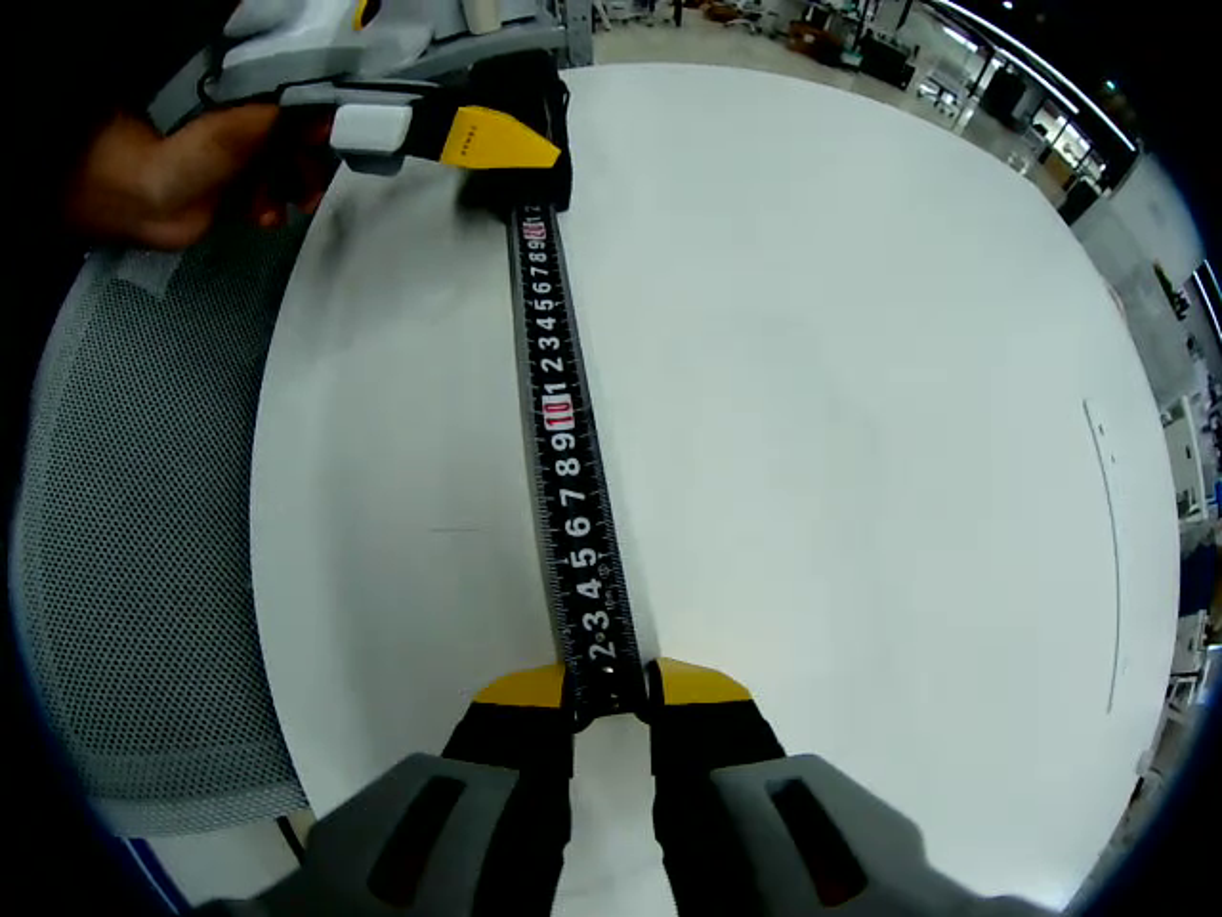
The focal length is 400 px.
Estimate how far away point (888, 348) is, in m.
0.16
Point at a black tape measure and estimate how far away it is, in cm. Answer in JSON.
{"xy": [583, 568], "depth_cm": 11.8}
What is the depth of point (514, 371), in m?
0.15
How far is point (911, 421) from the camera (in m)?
0.15
